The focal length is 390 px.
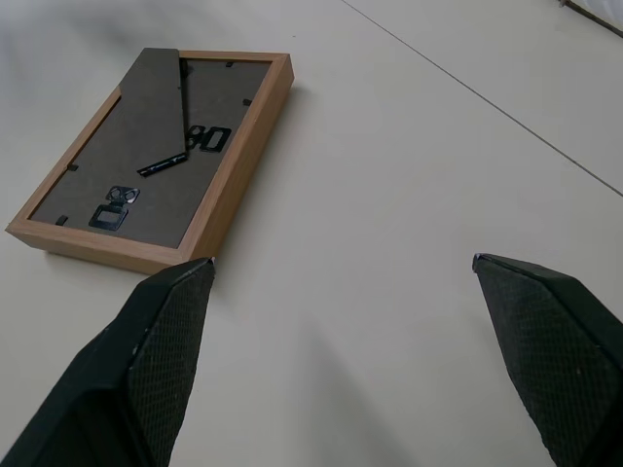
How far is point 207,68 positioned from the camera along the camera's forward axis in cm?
25.0

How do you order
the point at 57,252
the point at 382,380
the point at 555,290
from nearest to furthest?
the point at 555,290 → the point at 382,380 → the point at 57,252

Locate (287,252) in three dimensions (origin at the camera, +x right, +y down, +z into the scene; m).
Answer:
(-0.009, 0.010, 0.192)

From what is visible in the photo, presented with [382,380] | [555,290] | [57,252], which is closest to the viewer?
[555,290]

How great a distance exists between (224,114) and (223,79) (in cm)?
3.3

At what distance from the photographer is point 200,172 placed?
201mm

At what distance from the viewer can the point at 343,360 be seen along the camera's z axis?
0.157 m

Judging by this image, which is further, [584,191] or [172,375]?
[584,191]

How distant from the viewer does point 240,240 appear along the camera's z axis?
0.661 ft

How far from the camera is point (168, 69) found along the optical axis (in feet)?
0.822

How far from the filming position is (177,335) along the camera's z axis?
0.244ft

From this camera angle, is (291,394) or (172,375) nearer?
(172,375)

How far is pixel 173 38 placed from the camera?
32.1cm

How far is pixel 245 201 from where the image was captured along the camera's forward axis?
21.6 cm

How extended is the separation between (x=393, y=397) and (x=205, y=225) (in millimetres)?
111

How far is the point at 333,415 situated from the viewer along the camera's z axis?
14.6cm

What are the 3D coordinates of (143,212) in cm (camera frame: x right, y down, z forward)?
(-8.2, -1.0, 19.3)

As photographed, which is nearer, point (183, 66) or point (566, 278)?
point (566, 278)

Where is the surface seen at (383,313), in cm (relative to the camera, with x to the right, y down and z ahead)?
(3.3, 3.5, 16.4)

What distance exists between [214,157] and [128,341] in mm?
158

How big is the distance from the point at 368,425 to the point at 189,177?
0.472 feet

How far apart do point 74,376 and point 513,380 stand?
0.086 m

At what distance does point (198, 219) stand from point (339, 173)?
82mm
